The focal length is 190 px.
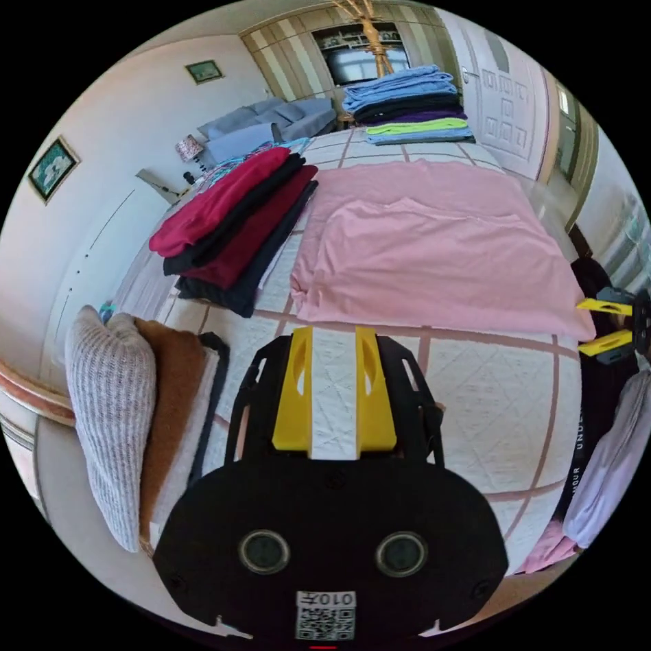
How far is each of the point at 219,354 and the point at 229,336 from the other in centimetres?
4.8

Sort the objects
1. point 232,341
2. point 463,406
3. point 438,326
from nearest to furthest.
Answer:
point 463,406 → point 438,326 → point 232,341

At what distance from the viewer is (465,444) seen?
0.156 m

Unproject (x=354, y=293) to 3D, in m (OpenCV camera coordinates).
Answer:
(0.043, -0.046, 0.274)

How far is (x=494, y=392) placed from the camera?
165 mm

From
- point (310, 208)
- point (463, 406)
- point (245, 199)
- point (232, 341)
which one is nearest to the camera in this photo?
point (463, 406)

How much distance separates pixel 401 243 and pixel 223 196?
311mm

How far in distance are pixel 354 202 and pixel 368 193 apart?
4.7 centimetres

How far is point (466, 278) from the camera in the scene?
0.229 m

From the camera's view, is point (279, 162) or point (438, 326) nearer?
point (438, 326)

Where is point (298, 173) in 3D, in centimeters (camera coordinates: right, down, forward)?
(-5.8, -33.1, 34.1)

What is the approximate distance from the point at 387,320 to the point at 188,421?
32.8 centimetres

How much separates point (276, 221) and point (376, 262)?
20.7 centimetres

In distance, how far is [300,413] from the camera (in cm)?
7.1

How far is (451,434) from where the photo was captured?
16.6 centimetres

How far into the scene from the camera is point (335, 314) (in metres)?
0.276

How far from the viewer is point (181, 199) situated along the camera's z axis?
4.168 feet

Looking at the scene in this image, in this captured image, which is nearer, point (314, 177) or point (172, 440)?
point (172, 440)

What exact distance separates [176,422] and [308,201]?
1.740 ft

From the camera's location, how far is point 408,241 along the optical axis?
0.285 metres

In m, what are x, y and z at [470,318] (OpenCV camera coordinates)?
(0.189, -0.010, 0.208)

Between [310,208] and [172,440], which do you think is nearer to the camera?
[172,440]

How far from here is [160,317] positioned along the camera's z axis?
47.9 centimetres
